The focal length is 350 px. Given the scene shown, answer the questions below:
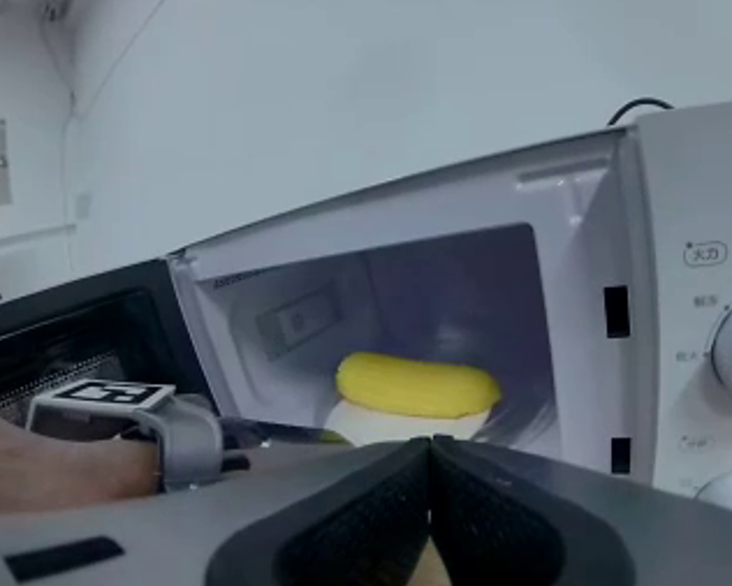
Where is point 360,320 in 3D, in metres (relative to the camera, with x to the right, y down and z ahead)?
(-0.008, 0.038, 0.478)

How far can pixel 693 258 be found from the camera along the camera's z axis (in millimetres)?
72

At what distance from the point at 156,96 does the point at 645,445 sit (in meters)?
1.669

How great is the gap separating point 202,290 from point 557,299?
26.5 cm

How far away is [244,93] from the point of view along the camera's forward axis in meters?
0.933

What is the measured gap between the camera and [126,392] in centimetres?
18.2

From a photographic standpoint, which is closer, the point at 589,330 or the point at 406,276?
the point at 589,330

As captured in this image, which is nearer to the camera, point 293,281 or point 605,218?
point 605,218

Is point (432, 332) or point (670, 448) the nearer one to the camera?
point (670, 448)

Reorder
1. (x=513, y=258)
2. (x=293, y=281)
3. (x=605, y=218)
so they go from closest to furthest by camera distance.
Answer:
(x=605, y=218) < (x=513, y=258) < (x=293, y=281)

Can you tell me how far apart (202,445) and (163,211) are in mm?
1467

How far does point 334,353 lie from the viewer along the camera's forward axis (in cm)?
44.5

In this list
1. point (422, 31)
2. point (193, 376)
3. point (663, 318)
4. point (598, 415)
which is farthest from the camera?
point (422, 31)

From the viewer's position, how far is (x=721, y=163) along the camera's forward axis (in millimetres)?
60

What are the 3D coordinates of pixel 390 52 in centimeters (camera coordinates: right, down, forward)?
(3.5, -52.5, 66.3)

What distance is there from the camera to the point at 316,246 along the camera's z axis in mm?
189

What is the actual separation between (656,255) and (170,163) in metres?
1.508

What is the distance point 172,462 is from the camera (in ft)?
0.473

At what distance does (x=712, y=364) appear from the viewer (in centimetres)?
7.7

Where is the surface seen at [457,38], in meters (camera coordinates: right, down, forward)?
(0.166, -0.511, 0.576)

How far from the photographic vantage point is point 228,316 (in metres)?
0.311

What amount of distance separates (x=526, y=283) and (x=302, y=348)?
0.878 ft
